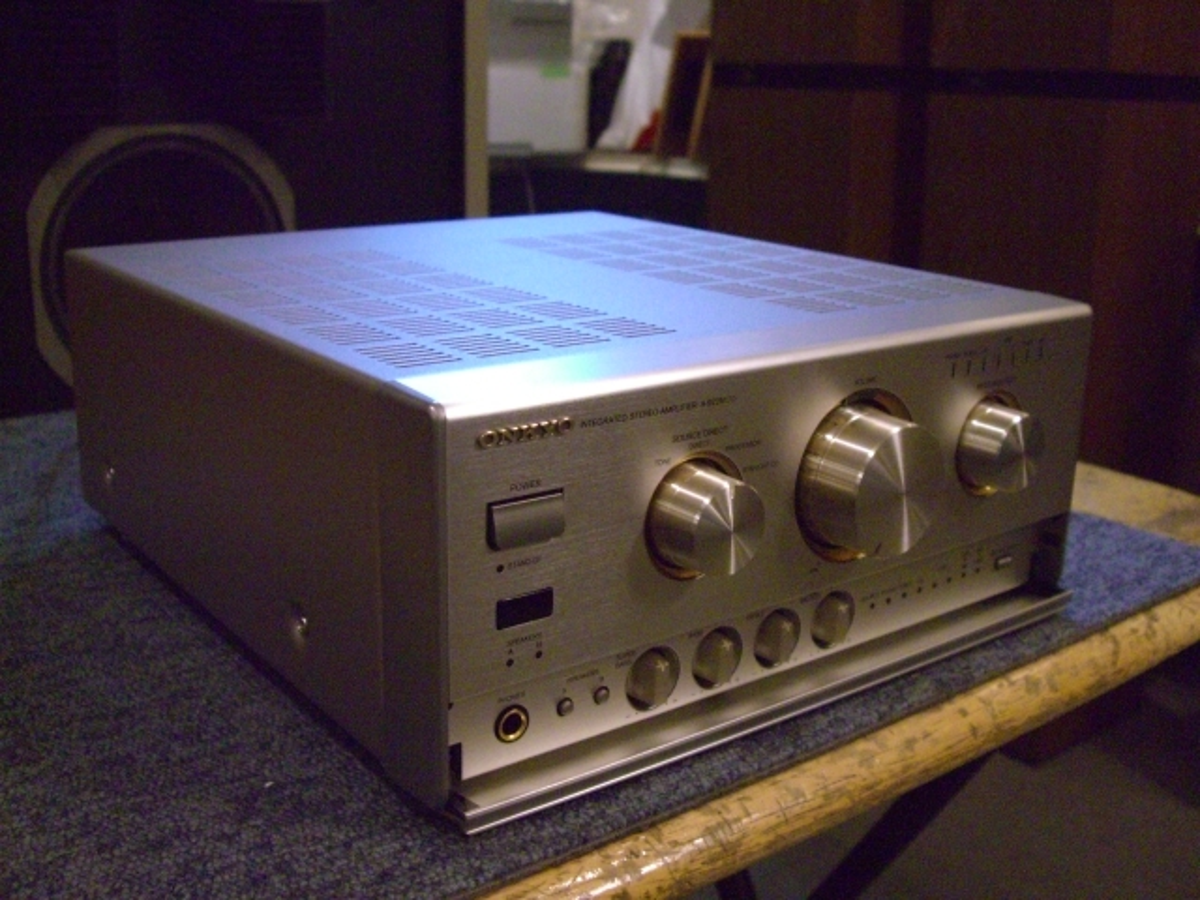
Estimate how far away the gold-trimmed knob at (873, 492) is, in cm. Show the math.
Edges: (859, 402), (859, 560)
Actual size ≈ 4.9 cm
Apparent size = 560 - 402 = 158 px
Focal length ≈ 1320 px
Distance = focal length * actual size / apparent size = 1320 * 4.9 / 158 = 40.9 cm
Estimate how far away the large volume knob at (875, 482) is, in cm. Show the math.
Edges: (860, 403), (860, 560)
Actual size ≈ 4.9 cm
Apparent size = 560 - 403 = 157 px
Distance = focal length * actual size / apparent size = 1320 * 4.9 / 157 = 41.2 cm
